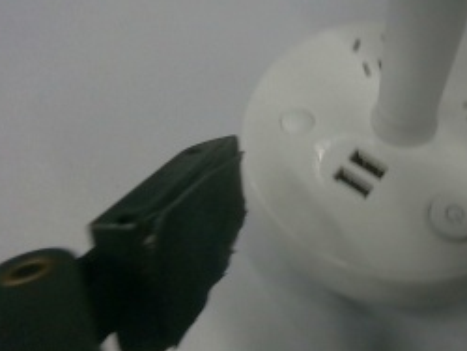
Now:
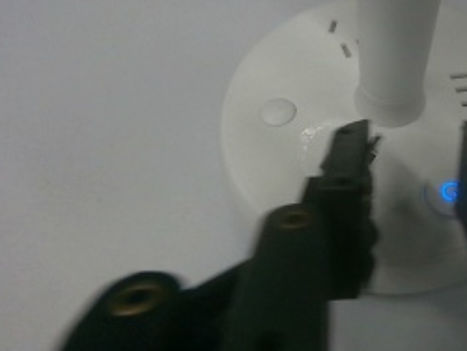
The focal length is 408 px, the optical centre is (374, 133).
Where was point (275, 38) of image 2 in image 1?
[301, 51]
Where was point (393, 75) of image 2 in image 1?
[410, 98]
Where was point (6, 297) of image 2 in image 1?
hidden
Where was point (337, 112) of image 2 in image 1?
[353, 127]
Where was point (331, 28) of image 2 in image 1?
[355, 47]
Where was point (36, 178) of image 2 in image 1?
[62, 159]
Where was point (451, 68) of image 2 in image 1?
[465, 96]
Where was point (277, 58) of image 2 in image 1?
[301, 70]
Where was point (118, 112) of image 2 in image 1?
[144, 105]
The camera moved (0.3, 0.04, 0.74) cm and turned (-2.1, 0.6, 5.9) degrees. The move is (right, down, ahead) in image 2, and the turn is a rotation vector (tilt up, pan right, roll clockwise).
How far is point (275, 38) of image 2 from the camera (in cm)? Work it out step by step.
Match in image 1: (301, 51)
Lens distortion: small
With the camera's turn undone = (301, 51) rotated by (2.1, -0.6, -5.9) degrees = (287, 43)
Shift in x = 287 - 275 = 12 px
Pixels from centre = 287 - 374 = -87 px
Depth = (focal length × move right - pixels from centre × move ahead) / shift = (408 × 0.3 - (-87) × 0.74) / 12 = (122.4 - (-64.38)) / 12 = 186.78 / 12 = 15.6 cm
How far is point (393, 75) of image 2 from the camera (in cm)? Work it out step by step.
Match in image 1: (410, 98)
Lens distortion: small
With the camera's turn undone = (410, 98) rotated by (2.1, -0.6, -5.9) degrees = (401, 80)
Shift in x = 401 - 393 = 8 px, too small to triangulate
Depth by eye ≈ 11.3 cm
